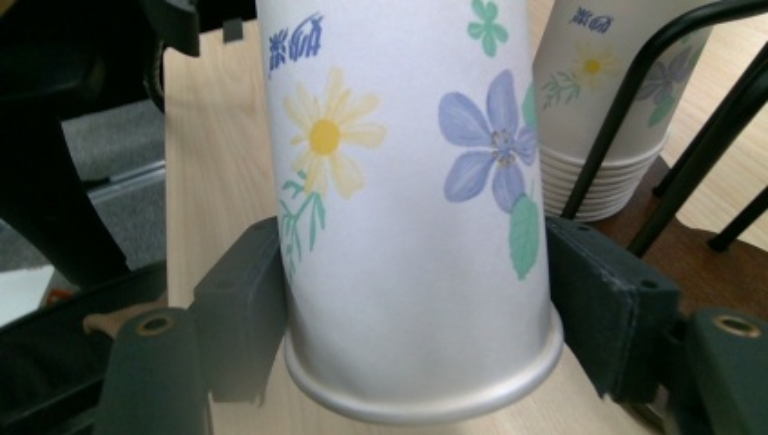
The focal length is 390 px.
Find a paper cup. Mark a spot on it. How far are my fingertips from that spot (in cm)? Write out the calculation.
Where the fingertips would meet: pixel (414, 239), depth ≈ 11.2 cm
Paper cup: pixel (406, 182), depth ≈ 5.4 cm
Ahead = object depth - fingertip depth = 5.4 - 11.2 = -5.8 cm
Right of the fingertips ≈ -0.6 cm
Down from the fingertips ≈ -1.1 cm
Straight-line distance = √(ahead² + right² + down²) = √((-5.8)² + (-0.6)² + (-1.1)²) = 5.9 cm
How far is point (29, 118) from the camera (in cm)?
30.3
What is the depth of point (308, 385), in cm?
6.6
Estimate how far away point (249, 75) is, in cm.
35.3
